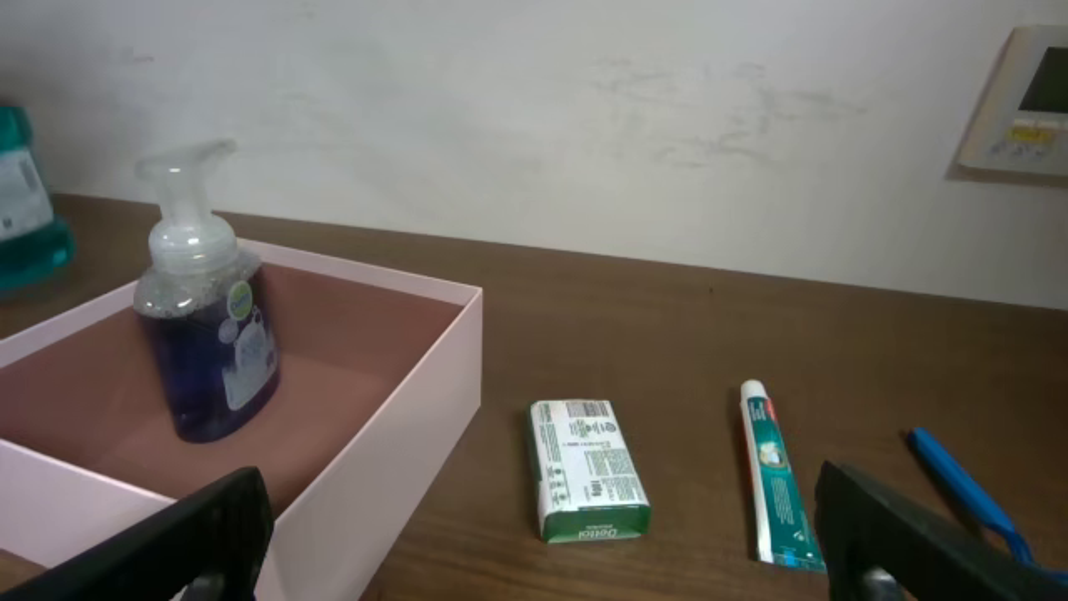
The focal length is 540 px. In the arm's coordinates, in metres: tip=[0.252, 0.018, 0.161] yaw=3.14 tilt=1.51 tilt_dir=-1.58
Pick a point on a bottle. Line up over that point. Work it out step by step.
Bottle: pixel (197, 294)
Going straight down, the gripper lands: below the image
Gap right in the image ≈ -0.178 m
Gap up in the image ≈ 0.193 m
Image right, in the arm's axes = (cos(yaw), sin(yaw)) = (cos(3.14), sin(3.14)) = (-1.000, 0.002)
Image up, in the arm's axes = (-sin(yaw), cos(yaw)) = (-0.002, -1.000)
Move = gap right * image right + gap up * image up = -0.178 * (-1.000, 0.002) + 0.193 * (-0.002, -1.000) = (0.178, -0.193) m
New position = tip + move = (0.252, 0.018) + (0.178, -0.193) = (0.430, -0.175) m
Length of the move = sqrt(0.178^2 + (-0.193)^2) = 0.263 m
Already lined up (within 0.02 m)? 0.263 >= 0.02, so no
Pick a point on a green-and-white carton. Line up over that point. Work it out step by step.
Green-and-white carton: pixel (594, 508)
Going straight down, the gripper lands: below the image
Gap right in the image ≈ 0.043 m
Gap up in the image ≈ 0.125 m
Image right, in the arm's axes = (cos(yaw), sin(yaw)) = (cos(3.14), sin(3.14)) = (-1.000, 0.002)
Image up, in the arm's axes = (-sin(yaw), cos(yaw)) = (-0.002, -1.000)
Move = gap right * image right + gap up * image up = 0.043 * (-1.000, 0.002) + 0.125 * (-0.002, -1.000) = (-0.043, -0.125) m
New position = tip + move = (0.252, 0.018) + (-0.043, -0.125) = (0.209, -0.107) m
Length of the move = sqrt((-0.043)^2 + (-0.125)^2) = 0.132 m
Already lined up (within 0.02 m)? 0.132 >= 0.02, so no
